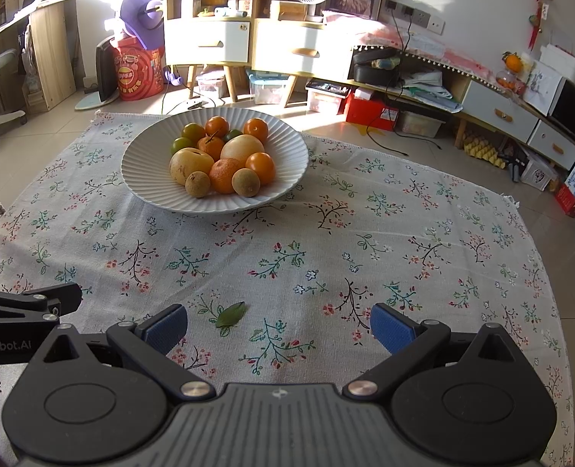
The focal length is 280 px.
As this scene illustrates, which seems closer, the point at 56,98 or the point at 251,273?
the point at 251,273

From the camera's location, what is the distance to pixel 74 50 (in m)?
1.116

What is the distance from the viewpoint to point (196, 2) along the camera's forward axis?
829 mm

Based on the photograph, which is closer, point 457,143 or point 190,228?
point 190,228

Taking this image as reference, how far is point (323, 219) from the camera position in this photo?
0.954 feet

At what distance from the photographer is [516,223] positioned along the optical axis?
35.3 centimetres

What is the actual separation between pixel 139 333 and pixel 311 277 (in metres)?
0.173

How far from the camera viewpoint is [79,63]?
1189 millimetres

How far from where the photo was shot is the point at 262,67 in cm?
101.7

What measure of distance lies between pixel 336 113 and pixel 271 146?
0.982 meters

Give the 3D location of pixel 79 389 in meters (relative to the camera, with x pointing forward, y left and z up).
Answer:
(0.043, 0.046, -0.035)

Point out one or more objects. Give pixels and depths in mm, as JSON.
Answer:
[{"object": "shared bowl", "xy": [144, 161], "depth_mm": 288}]

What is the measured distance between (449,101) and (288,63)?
2.259 feet

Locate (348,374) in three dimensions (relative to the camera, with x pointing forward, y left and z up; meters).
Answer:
(0.190, -0.046, -0.105)

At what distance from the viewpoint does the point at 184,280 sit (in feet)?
0.756

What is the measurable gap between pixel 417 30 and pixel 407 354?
1.371 meters

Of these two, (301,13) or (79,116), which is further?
(79,116)

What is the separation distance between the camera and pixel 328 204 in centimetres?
30.4
